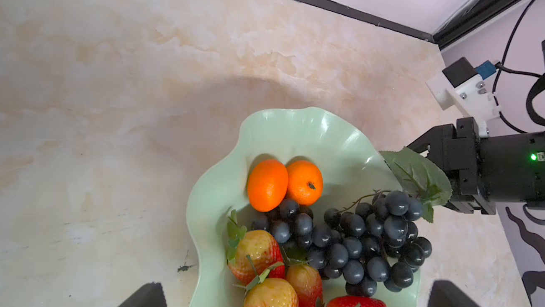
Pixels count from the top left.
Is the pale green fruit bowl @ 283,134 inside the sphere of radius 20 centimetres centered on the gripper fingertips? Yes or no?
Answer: yes
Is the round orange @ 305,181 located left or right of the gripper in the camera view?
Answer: right
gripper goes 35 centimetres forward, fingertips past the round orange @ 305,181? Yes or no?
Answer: yes
